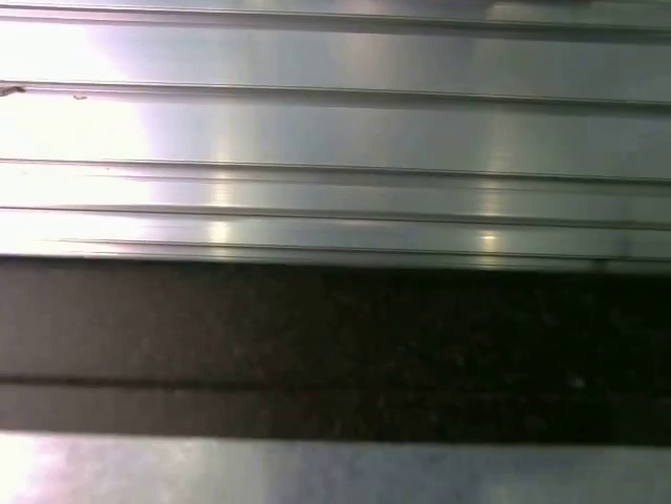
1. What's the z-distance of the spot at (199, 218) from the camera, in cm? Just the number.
22.5
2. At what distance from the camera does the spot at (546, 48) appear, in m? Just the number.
0.213
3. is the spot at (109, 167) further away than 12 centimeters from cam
Yes
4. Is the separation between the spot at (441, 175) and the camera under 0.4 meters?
Yes
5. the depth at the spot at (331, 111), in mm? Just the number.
216
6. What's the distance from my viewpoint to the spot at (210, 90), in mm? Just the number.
215
